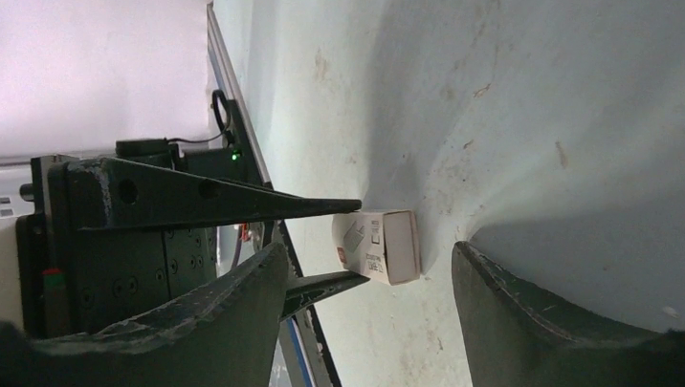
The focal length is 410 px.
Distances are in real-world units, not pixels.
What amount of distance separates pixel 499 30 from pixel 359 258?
0.376ft

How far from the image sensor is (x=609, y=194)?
9.4 centimetres

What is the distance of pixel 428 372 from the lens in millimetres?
181

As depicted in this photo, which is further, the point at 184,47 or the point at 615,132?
the point at 184,47

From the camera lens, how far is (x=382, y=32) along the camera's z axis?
0.596 ft

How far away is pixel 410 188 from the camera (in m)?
0.176

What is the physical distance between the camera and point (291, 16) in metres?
0.293

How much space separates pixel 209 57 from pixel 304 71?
435mm

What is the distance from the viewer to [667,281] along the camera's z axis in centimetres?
8.4

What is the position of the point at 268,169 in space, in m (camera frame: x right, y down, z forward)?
(-0.071, -0.023, 0.408)

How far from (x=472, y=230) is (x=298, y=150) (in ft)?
0.630

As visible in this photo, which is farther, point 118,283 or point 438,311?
point 438,311

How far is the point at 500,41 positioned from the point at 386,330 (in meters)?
0.153

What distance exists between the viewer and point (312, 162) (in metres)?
0.287

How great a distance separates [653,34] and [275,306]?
11.9 centimetres

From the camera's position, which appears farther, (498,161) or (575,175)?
(498,161)

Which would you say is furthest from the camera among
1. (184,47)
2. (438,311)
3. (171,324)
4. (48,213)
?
(184,47)

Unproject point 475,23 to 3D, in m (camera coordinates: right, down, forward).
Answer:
(0.042, -0.054, 0.128)

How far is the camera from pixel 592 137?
0.096 meters

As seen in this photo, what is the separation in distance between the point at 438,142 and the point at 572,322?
0.305 feet

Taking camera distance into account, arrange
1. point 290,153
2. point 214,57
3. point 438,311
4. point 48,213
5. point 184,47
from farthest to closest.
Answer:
point 184,47 → point 214,57 → point 290,153 → point 438,311 → point 48,213

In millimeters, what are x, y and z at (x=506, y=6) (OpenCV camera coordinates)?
(47, -54, 116)

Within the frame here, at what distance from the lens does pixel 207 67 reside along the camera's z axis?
713 mm
